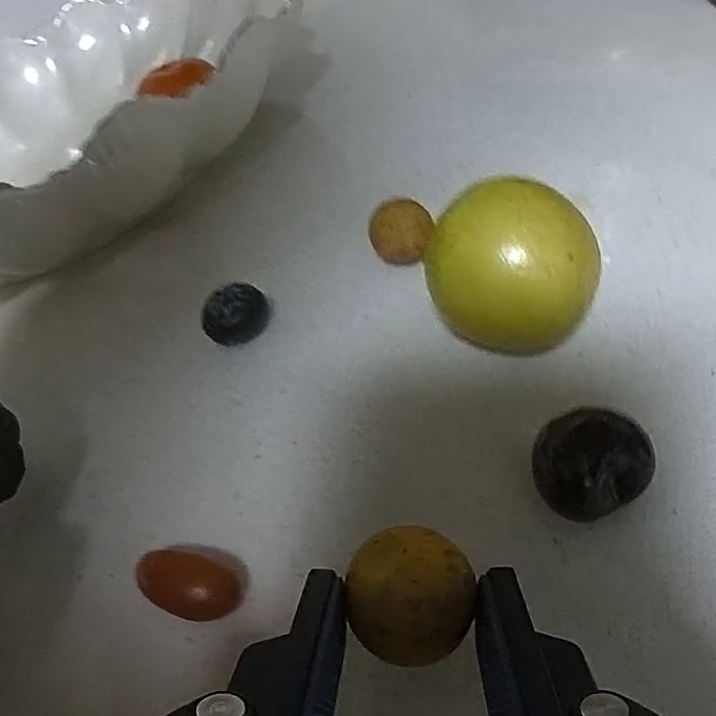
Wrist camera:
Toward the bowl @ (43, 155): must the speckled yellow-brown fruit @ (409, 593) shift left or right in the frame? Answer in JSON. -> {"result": "left"}
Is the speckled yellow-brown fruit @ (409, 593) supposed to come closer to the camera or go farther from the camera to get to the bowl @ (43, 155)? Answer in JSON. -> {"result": "farther"}
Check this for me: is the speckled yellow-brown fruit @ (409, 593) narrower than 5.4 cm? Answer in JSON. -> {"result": true}
